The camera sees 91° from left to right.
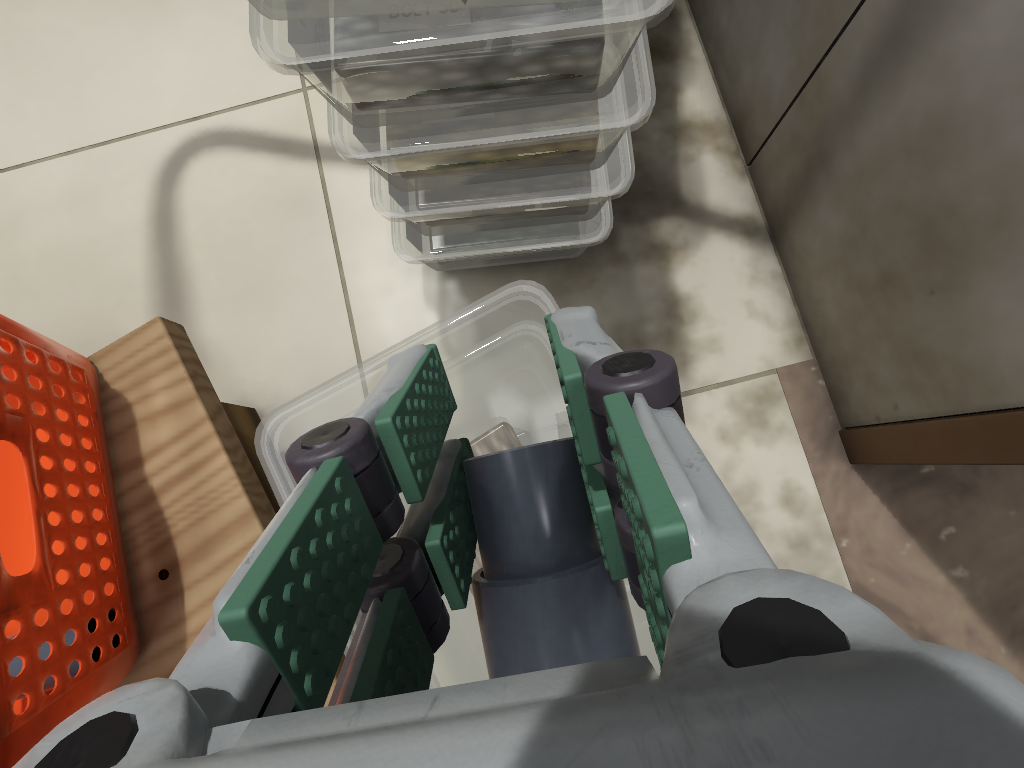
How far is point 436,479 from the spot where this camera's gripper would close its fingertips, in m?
0.02

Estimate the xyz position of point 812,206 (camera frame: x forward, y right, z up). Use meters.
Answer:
(0.399, 0.238, 0.141)

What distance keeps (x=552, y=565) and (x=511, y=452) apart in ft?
0.09

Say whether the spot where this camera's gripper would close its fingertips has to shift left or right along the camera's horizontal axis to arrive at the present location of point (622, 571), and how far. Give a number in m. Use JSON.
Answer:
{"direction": "right", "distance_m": 0.024}

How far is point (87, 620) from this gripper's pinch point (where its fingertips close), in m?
0.26

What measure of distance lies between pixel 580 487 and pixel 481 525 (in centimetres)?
2.7

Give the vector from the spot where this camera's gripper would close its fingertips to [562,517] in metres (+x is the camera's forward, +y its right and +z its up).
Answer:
(-0.007, 0.012, -0.018)

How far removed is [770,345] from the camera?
450 millimetres

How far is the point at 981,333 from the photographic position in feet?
0.93

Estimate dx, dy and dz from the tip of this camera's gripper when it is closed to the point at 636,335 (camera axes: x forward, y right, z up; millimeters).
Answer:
(331, 114, 59)

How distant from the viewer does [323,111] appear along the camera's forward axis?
514 millimetres

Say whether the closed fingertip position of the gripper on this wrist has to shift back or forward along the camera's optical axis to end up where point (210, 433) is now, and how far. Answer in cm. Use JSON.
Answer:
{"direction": "forward", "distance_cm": 16.4}

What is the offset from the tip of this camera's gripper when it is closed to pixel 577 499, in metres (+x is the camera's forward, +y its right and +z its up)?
(-0.003, 0.016, -0.014)

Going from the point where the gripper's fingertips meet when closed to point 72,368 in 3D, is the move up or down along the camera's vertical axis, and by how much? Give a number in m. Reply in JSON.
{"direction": "up", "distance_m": 0.023}

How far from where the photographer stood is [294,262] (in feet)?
1.61

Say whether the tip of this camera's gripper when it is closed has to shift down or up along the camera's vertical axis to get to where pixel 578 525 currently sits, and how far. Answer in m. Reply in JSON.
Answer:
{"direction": "down", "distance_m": 0.020}

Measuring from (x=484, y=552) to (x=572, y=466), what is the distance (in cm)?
3.1

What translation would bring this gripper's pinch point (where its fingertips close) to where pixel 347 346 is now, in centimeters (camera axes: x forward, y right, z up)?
(34.5, -15.5, 5.0)

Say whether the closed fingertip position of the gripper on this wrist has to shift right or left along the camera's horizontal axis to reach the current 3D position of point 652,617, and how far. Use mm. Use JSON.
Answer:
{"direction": "right", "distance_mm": 22}

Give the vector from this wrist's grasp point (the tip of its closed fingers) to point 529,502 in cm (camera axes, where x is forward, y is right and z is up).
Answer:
(-0.7, 0.4, -1.4)
